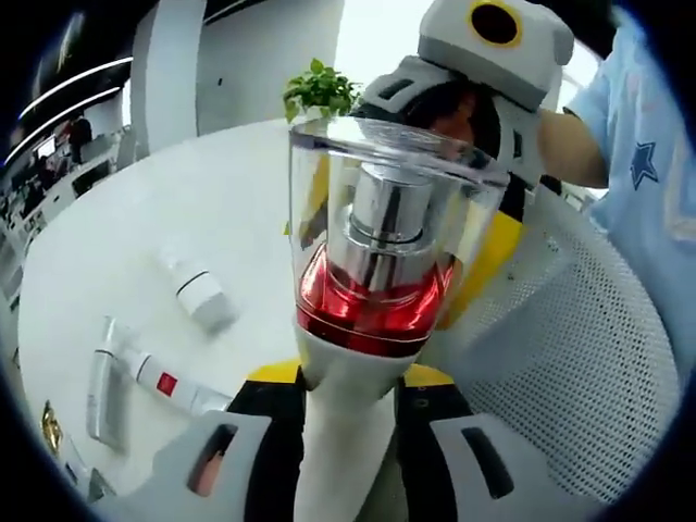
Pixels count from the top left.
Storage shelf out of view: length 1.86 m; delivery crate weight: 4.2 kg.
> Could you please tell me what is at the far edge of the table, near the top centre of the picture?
It is a leafy green plant.
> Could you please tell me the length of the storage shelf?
1.86 m
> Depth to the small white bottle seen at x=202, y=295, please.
16.1 cm
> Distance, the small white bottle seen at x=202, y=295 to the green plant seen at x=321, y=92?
102.7 cm
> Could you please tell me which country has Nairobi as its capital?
Nairobi is the capital of Kenya.
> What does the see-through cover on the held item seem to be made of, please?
It seems to be made of clear plastic.
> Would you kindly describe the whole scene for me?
A gripper holds a white bottle with a shiny red collar and a clear cover above a white table. Several white tubes or bottles lie on the left, with a perforated white basket on the right. A person in a light blue top is beside the table, and an office-like room is visible behind.
